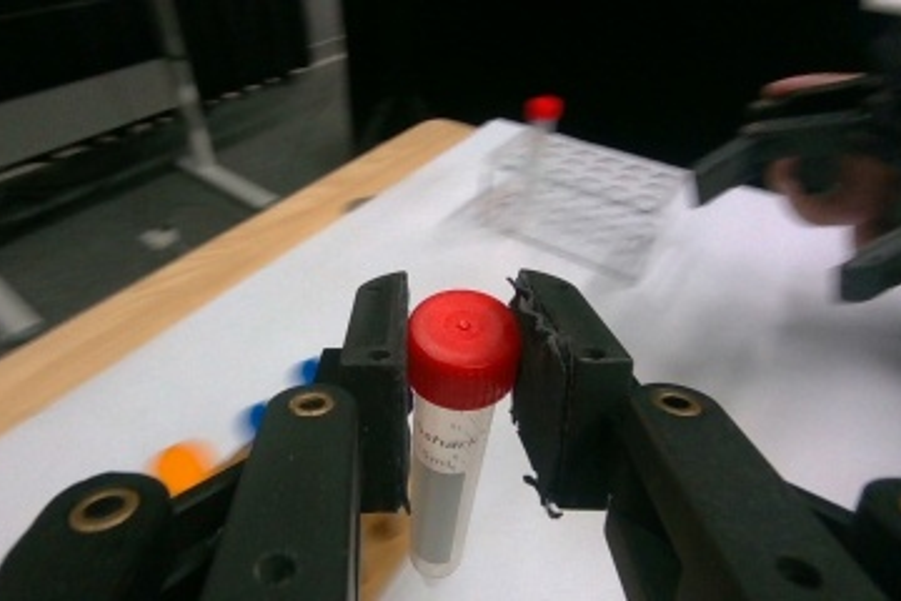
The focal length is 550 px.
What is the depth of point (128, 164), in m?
1.936
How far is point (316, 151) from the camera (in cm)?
203.6
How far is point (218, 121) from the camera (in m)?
2.245
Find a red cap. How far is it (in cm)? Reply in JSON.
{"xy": [464, 354], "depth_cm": 9.1}
